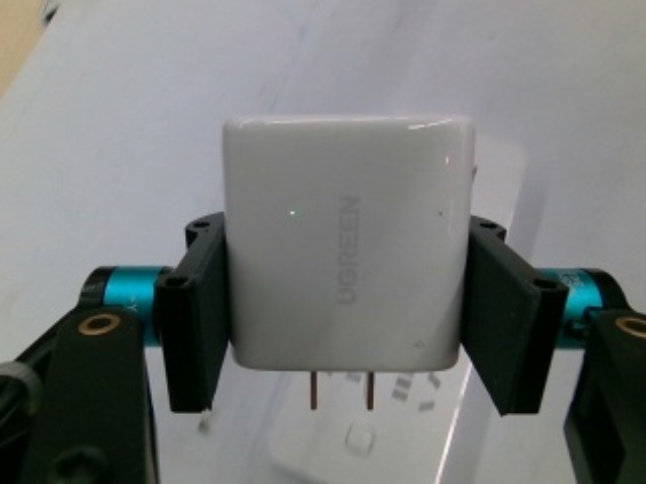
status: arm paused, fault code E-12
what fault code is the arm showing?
the fault code is E-12.
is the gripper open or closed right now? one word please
closed
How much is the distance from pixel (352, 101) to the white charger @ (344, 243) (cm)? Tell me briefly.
distance from pixel (352, 101) to the white charger @ (344, 243) is roughly 25.2 cm
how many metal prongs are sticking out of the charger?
two prongs
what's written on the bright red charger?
the charger is actually white, and it says ugreen.
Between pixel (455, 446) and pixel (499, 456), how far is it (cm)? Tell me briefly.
Taking depth into account, pixel (499, 456) and pixel (455, 446) are 2.4 cm apart.
